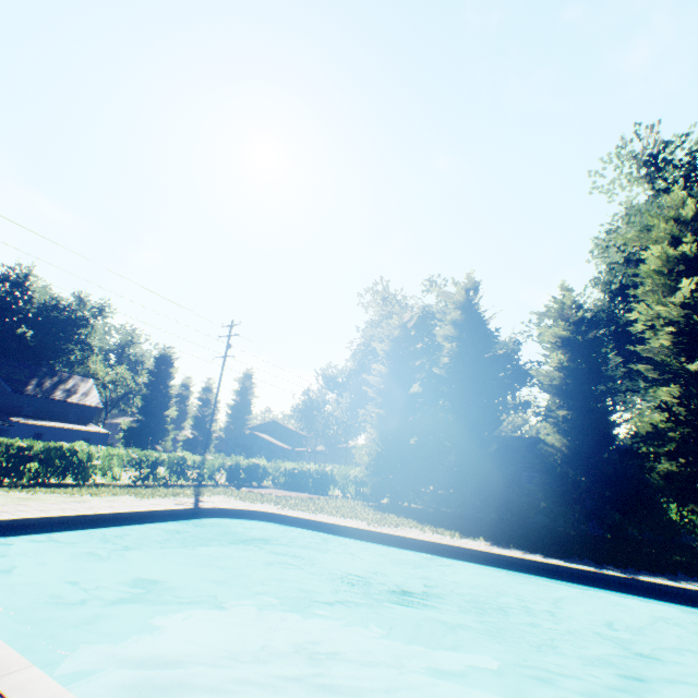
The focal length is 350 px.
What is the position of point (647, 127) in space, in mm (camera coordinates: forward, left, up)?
(23609, -20179, 15014)

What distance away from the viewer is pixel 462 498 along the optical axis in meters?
18.2

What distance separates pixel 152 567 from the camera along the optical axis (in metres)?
11.4

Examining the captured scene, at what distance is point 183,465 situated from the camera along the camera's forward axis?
824 inches

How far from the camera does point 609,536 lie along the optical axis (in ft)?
51.8

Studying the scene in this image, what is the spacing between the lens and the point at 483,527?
14.5 m

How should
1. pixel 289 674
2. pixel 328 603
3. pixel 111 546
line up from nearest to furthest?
pixel 289 674, pixel 111 546, pixel 328 603

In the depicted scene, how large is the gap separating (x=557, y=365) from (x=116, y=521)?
1970cm

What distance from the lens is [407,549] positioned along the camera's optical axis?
431 inches

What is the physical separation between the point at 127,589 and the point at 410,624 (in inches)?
340

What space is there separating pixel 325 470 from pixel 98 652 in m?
16.8

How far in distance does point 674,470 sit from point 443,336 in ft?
39.9

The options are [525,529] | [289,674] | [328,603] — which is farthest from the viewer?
[525,529]

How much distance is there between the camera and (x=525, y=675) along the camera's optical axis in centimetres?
841

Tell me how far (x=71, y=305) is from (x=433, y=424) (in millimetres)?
71322

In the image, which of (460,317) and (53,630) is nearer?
(53,630)

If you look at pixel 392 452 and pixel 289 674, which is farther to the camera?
pixel 392 452

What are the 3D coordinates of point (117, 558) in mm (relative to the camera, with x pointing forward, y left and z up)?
(10477, 6957, -6302)

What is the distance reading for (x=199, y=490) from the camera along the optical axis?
18500 millimetres

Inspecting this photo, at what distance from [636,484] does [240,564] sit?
16.8 meters

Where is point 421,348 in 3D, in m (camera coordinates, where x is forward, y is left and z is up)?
(40.66, -8.45, 0.06)

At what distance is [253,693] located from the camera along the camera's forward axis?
731 cm

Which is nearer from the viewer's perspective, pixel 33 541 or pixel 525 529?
pixel 33 541
